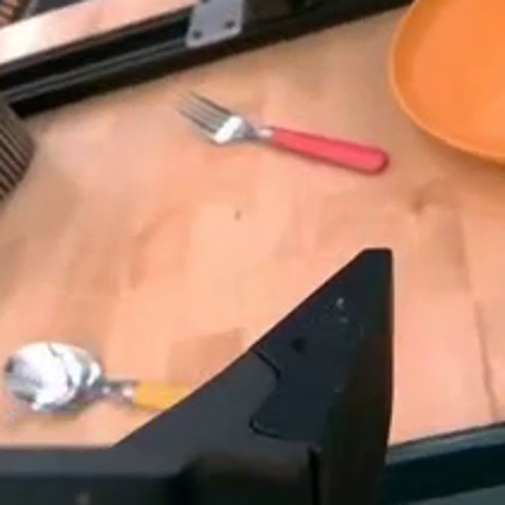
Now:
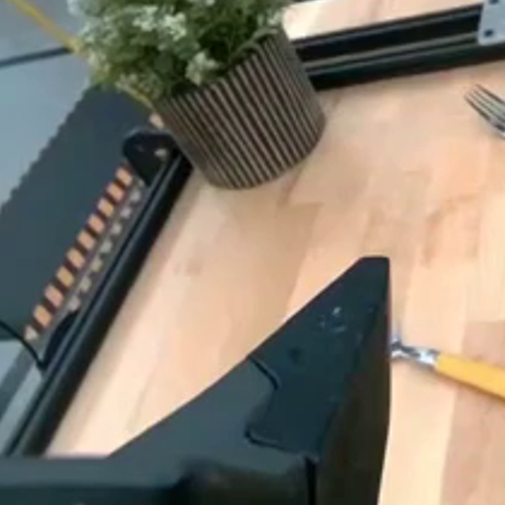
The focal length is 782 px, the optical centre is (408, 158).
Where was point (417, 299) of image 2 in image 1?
[121, 326]
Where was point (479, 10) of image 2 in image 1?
[190, 12]
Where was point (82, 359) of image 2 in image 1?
out of view
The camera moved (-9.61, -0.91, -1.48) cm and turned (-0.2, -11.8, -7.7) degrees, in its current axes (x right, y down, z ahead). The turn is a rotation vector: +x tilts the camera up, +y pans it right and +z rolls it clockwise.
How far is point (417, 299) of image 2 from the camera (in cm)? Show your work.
In image 1: (121, 326)
Lens distortion: small
With the camera's turn undone = (121, 326) rotated by (0.2, 11.8, 7.7) degrees = (275, 287)
Shift in x = 275 - 417 = -142 px
Pixels from centre = 275 - 408 = -133 px
Depth = (focal length · move right - pixels from centre · move ahead) / shift = (782 · (-9.61) - (-133) · (-1.48)) / (-142) = (-7515.02 - 196.84) / (-142) = -7711.86 / (-142) = 54.3 cm
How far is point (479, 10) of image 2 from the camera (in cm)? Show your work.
In image 1: (190, 12)
Lens distortion: small
With the camera's turn undone = (190, 12) rotated by (0.2, 11.8, 7.7) degrees = (377, -2)
Shift in x = 377 - 479 = -102 px
Pixels from centre = 377 - 408 = -31 px
Depth = (focal length · move right - pixels from centre · move ahead) / shift = (782 · (-9.61) - (-31) · (-1.48)) / (-102) = (-7515.02 - 45.88) / (-102) = -7560.9 / (-102) = 74.1 cm
